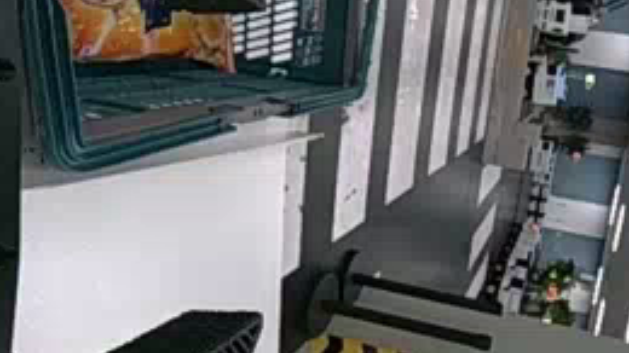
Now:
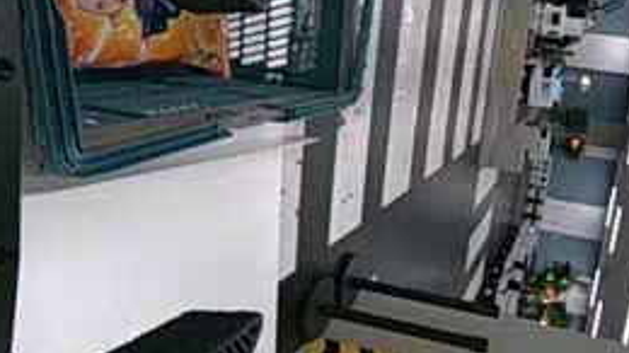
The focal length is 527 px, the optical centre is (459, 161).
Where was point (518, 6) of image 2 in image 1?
[523, 3]
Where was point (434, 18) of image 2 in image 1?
[438, 14]
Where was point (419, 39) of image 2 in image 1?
[424, 36]
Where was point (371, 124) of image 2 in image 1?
[375, 120]
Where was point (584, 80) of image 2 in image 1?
[588, 78]
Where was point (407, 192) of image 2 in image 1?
[410, 189]
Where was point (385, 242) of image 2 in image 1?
[388, 239]
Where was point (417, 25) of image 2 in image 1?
[421, 21]
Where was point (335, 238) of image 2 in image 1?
[338, 234]
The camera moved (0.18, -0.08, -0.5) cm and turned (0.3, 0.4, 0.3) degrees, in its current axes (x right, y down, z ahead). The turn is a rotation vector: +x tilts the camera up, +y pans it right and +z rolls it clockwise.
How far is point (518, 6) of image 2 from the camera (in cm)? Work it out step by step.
Same point in image 1: (523, 3)
Lens distortion: small
Without the rotation = (523, 3) rotated by (-0.3, -0.4, -0.3) degrees = (518, 6)
Parallax in x = 518 - 518 = 0 px, too small to triangulate
Depth ≈ 698.2 cm
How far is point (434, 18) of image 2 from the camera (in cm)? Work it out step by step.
Same point in image 1: (438, 14)
Lens distortion: small
Without the rotation = (438, 14) rotated by (-0.3, -0.4, -0.3) degrees = (434, 17)
Parallax in y = 17 - 18 = -1 px, too small to triangulate
Depth ≈ 379.7 cm
